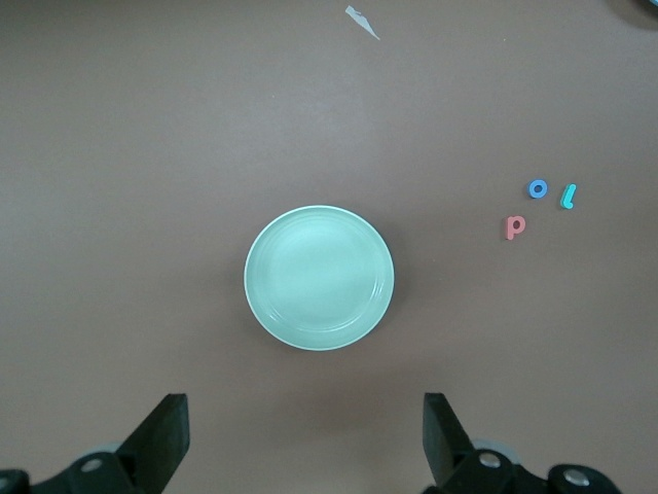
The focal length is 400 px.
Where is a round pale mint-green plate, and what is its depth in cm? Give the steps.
Location: (319, 270)
Endpoints: (245, 278), (393, 278)
Size in the image = 393 - 245 = 148 px
True size ~ 19.6 cm
Depth = focal length * true size / size in the image = 400 * 19.6 / 148 = 53.0 cm
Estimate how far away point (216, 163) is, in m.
0.52
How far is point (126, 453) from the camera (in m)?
0.11
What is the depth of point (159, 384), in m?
0.57
